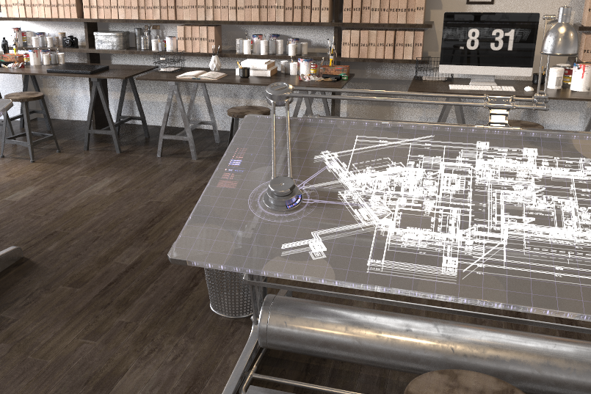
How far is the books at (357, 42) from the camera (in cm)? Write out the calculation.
Edge pixels: (357, 30), (357, 58)
True size ≈ 22.9 cm
Size in pixels = 58 − 30 = 28 px
Focal length ≈ 650 px
Depth = focal length × true size ÷ size in pixels = 650 × 22.9 ÷ 28 = 531.6 cm
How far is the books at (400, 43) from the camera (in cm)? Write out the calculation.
Edge pixels: (400, 30), (399, 59)
True size ≈ 23.2 cm
Size in pixels = √((400 − 399)² + (59 − 30)²) = 29 px
Depth = focal length × true size ÷ size in pixels = 650 × 23.2 ÷ 29 = 520.0 cm
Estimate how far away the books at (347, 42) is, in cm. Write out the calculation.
Edge pixels: (347, 29), (345, 58)
True size ≈ 23.4 cm
Size in pixels = √((347 − 345)² + (58 − 29)²) = 29 px
Depth = focal length × true size ÷ size in pixels = 650 × 23.4 ÷ 29 = 524.5 cm
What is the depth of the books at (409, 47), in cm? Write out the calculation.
Edge pixels: (410, 30), (407, 59)
True size ≈ 23.2 cm
Size in pixels = √((410 − 407)² + (59 − 30)²) = 29 px
Depth = focal length × true size ÷ size in pixels = 650 × 23.2 ÷ 29 = 520.0 cm
